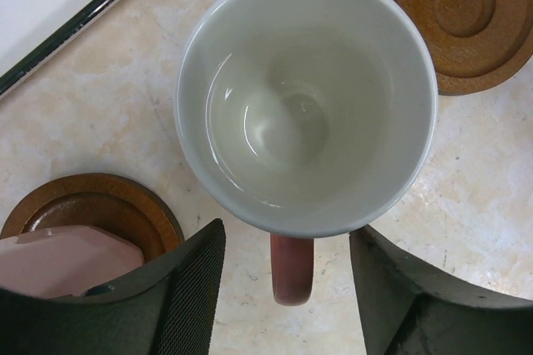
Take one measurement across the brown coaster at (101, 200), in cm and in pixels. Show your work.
Real size ~ 9.3 cm
Edges: (20, 200), (179, 226)
Size in pixels = sqrt((179 - 20)**2 + (226 - 200)**2) = 161 px
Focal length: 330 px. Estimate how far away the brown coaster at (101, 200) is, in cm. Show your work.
Distance = focal length * real size / size in pixels = 330 * 9.3 / 161 = 19.1 cm
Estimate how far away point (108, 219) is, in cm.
20.0
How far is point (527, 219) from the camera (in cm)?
23.1
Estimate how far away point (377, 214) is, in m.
0.106
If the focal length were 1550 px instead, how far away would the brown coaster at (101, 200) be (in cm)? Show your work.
Distance = focal length * real size / size in pixels = 1550 * 9.3 / 161 = 89.5 cm
